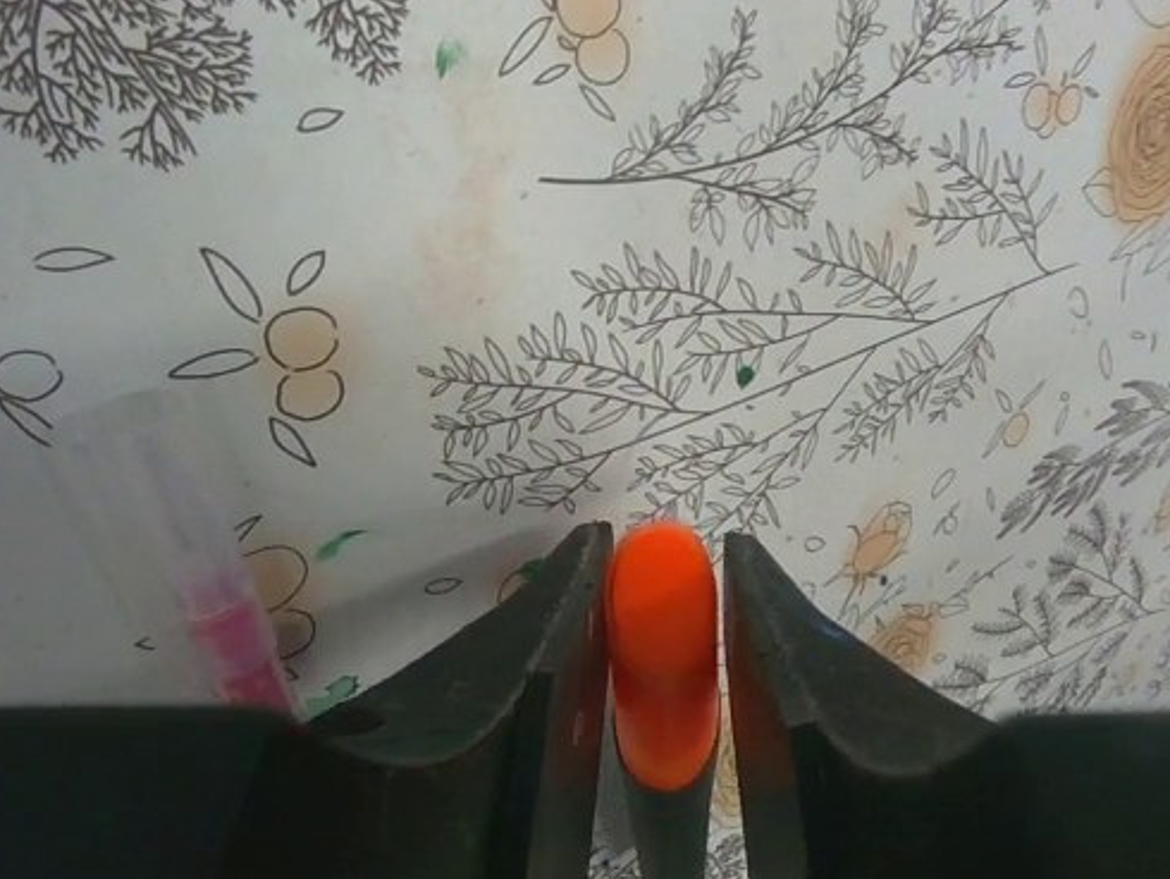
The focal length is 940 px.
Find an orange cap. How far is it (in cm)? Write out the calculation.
Pixel: (662, 598)
Opposite edges: (659, 521), (665, 789)
Size in pixels = √((665 - 659)² + (789 - 521)²) = 268 px
Real size ≈ 4.0 cm
Distance = focal length × real size / size in pixels = 940 × 4.0 / 268 = 14.0 cm
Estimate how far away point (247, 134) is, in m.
0.113
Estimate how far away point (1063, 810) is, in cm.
3.2
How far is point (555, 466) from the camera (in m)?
0.156
